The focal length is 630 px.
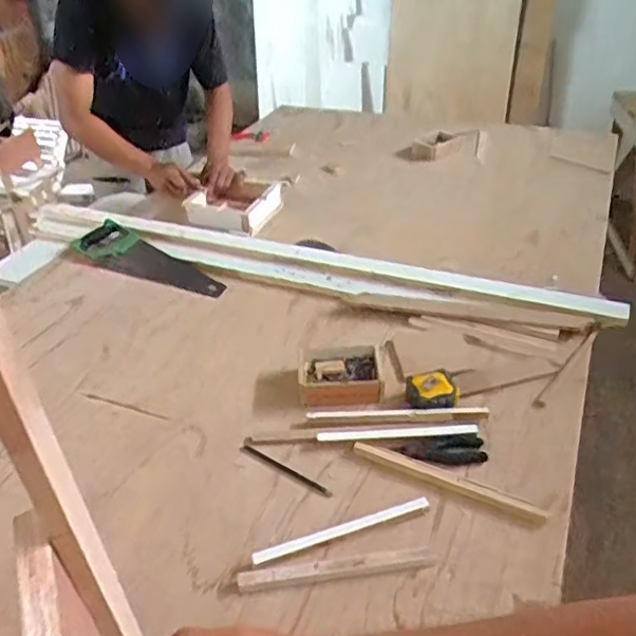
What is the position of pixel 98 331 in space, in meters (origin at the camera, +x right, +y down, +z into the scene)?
(-0.445, 0.027, 1.288)

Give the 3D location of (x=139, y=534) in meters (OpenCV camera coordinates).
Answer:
(-0.246, 0.298, 0.876)

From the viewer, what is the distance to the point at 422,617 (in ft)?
2.452

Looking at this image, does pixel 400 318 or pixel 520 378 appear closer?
pixel 520 378

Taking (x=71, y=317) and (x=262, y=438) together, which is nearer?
(x=262, y=438)

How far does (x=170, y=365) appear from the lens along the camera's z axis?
117.5 centimetres

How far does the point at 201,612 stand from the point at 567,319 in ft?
2.684

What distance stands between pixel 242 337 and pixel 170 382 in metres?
0.188

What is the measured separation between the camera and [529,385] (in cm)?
107.6

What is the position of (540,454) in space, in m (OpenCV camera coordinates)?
(0.331, 0.204, 0.945)

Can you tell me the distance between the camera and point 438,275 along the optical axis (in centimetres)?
132.6

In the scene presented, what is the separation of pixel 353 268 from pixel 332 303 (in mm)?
106

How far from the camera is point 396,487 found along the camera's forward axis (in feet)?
2.972

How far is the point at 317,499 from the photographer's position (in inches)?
35.62

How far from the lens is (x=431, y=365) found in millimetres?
1140

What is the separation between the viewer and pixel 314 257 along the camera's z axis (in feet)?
4.564

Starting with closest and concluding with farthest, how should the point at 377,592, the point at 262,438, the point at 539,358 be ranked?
1. the point at 377,592
2. the point at 262,438
3. the point at 539,358

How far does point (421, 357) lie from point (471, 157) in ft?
3.207

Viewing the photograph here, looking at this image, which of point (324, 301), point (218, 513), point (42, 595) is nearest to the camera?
point (42, 595)

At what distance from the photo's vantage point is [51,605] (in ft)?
0.814

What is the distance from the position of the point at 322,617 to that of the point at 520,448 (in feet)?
1.275

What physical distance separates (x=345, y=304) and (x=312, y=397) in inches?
11.51

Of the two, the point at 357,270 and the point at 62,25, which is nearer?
the point at 357,270
